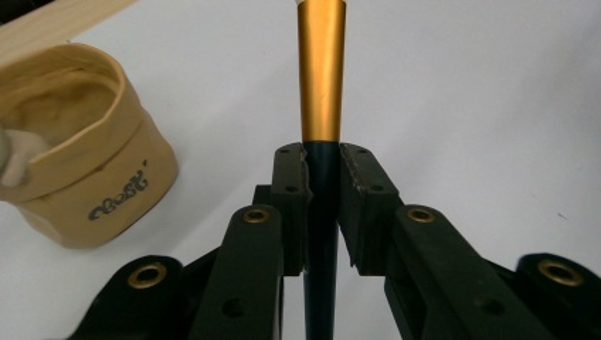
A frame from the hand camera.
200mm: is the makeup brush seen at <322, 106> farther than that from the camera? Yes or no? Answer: no
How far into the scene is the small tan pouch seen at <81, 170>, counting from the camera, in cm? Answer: Maybe 13.3cm.
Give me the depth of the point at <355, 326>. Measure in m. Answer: 0.160m, roughly.
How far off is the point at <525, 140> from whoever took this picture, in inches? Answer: Close to 8.6in.
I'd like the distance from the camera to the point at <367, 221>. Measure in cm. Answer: Maybe 7.6cm.
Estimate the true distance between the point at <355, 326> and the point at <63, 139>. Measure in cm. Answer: About 19.1cm apart.
